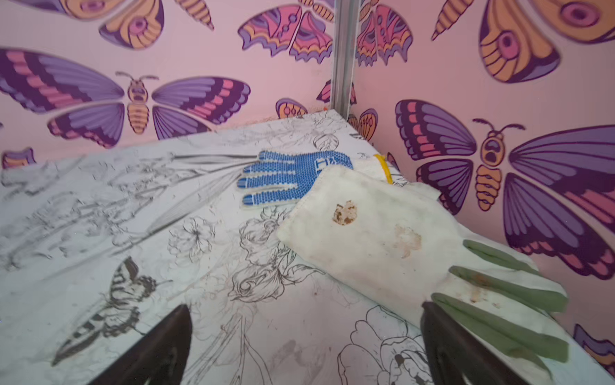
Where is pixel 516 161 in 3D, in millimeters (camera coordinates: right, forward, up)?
(216, 243, 30)

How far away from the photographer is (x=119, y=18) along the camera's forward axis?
344 millimetres

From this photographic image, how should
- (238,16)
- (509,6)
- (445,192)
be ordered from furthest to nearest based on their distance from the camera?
(238,16)
(445,192)
(509,6)

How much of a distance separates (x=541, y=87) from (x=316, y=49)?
0.372 meters

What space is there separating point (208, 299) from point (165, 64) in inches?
14.95

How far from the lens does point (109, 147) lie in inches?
17.22

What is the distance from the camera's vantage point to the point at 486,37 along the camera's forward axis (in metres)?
0.239

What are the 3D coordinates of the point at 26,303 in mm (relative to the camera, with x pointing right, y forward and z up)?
(-263, 220, -97)

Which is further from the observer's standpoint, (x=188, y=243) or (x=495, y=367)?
(x=188, y=243)

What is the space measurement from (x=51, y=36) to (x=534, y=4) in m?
0.590

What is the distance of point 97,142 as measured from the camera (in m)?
0.426

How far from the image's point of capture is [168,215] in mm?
296

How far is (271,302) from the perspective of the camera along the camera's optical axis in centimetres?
21.9

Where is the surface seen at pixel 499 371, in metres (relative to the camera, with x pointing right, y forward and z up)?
(0.050, 0.064, -0.044)

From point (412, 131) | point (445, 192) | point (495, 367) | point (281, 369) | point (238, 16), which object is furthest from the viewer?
point (238, 16)

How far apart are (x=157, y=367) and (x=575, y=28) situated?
326mm

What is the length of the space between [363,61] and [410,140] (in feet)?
0.594

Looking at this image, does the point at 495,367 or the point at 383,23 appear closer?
the point at 495,367

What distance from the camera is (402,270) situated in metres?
0.232

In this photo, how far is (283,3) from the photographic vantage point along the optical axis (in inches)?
16.07

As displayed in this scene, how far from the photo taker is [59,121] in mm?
390

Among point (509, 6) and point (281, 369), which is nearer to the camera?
point (281, 369)

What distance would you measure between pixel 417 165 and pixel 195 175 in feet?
1.141
